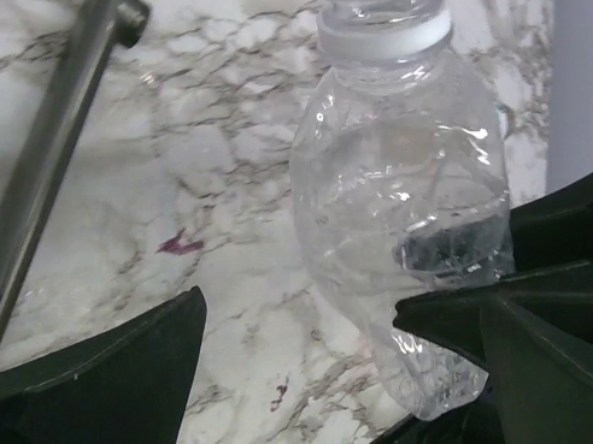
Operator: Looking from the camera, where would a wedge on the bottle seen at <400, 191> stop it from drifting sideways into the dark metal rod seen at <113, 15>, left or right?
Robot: Left
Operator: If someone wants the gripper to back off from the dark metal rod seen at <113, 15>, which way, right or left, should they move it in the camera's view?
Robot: Right
